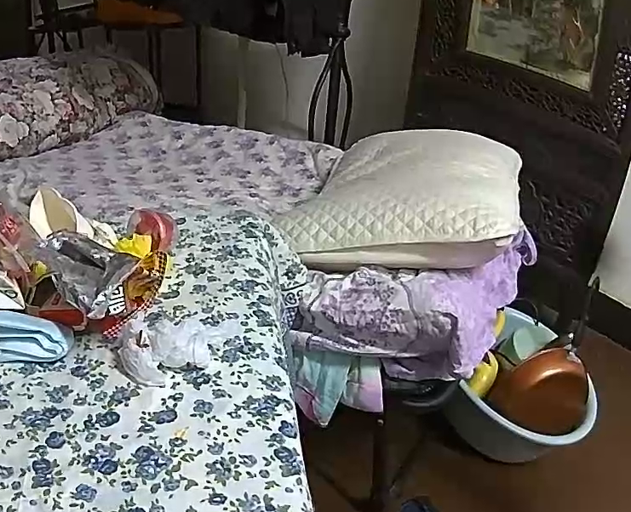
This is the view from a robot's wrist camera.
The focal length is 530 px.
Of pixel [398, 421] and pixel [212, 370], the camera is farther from pixel [398, 421].
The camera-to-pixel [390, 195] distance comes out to 75 cm.
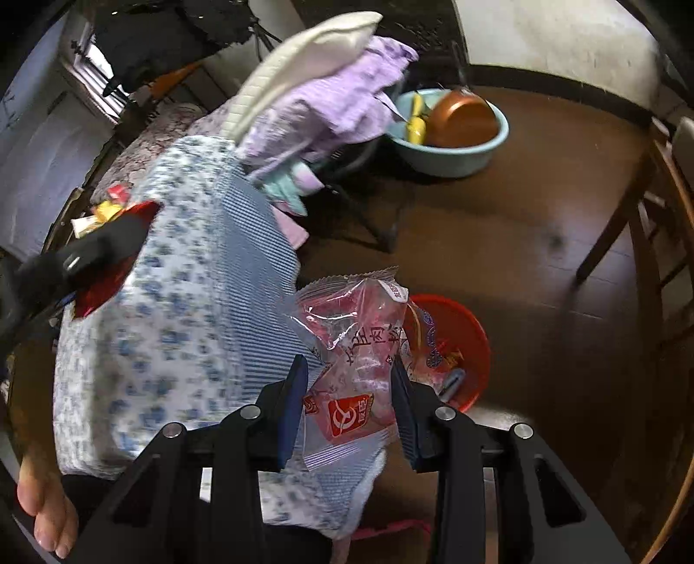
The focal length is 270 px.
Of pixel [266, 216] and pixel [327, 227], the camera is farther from pixel [327, 227].
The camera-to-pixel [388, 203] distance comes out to 75 cm.
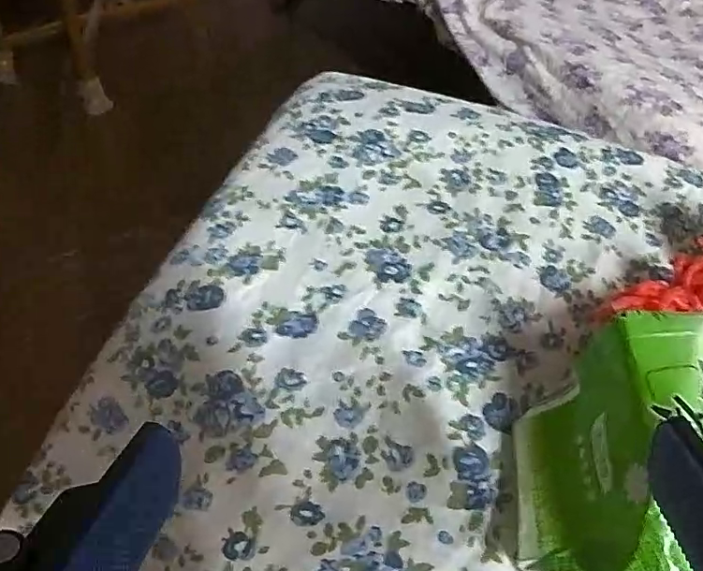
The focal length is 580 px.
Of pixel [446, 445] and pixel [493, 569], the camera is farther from pixel [446, 445].
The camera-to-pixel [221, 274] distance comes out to 25 cm.
